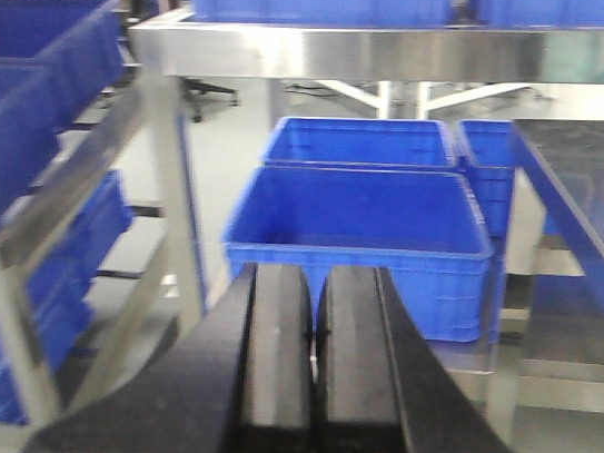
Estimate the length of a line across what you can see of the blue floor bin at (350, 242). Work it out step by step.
True size ≈ 40.1 cm
Edges: (229, 224), (488, 263)
Size in the image = √((488 - 229)² + (263 - 224)²) = 262 px
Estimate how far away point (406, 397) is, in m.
0.073
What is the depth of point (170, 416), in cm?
6.5
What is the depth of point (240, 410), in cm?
7.2
